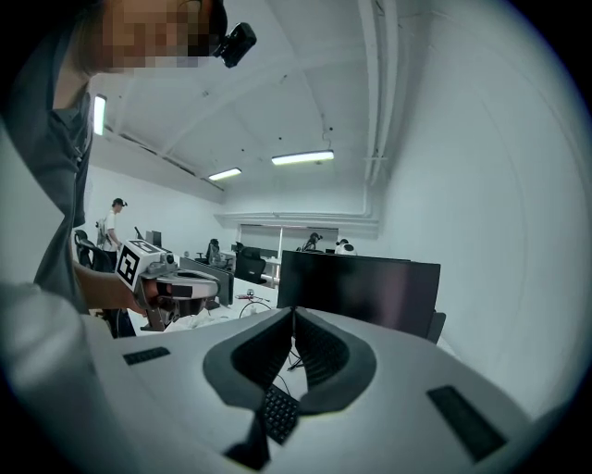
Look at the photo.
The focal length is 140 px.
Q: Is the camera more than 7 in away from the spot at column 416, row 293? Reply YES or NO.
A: YES.
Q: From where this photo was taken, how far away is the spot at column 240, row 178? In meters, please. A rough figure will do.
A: 3.99 m.
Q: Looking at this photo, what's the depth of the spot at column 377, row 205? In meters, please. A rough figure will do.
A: 2.60 m.
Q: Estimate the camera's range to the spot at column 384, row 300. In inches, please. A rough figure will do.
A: 16 in.
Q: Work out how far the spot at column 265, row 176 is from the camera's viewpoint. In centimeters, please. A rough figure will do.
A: 374 cm.
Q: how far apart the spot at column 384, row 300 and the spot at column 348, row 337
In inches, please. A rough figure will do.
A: 18 in.
